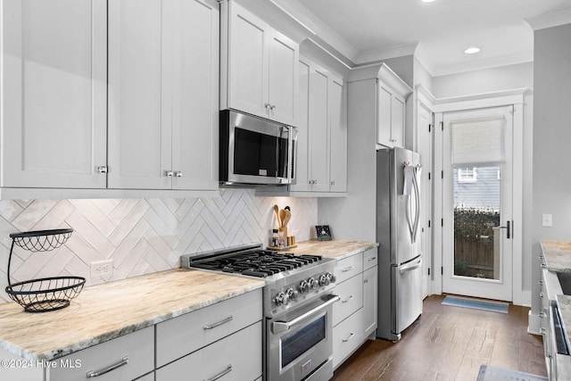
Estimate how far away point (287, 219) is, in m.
3.32
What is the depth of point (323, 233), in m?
3.90
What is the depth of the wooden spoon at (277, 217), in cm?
335.1
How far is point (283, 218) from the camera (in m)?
3.32
